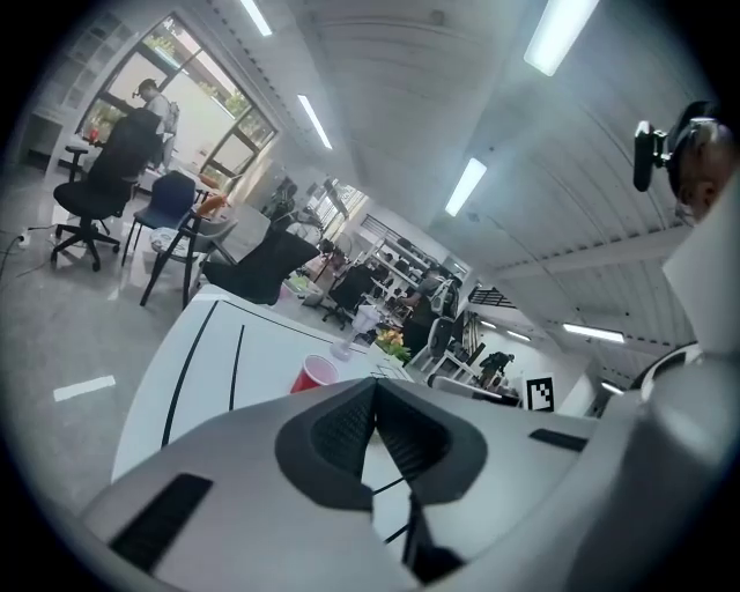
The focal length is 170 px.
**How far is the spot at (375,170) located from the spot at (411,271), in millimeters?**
Approximately 2205 millimeters.

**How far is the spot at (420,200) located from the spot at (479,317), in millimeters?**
Approximately 3397 millimeters.

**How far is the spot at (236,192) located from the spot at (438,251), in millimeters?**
Approximately 4874 millimeters.

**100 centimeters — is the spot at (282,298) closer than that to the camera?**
no

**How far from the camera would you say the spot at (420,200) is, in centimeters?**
I'd say 312.5 centimeters.

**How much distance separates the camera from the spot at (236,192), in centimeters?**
About 291.2 centimeters from the camera.

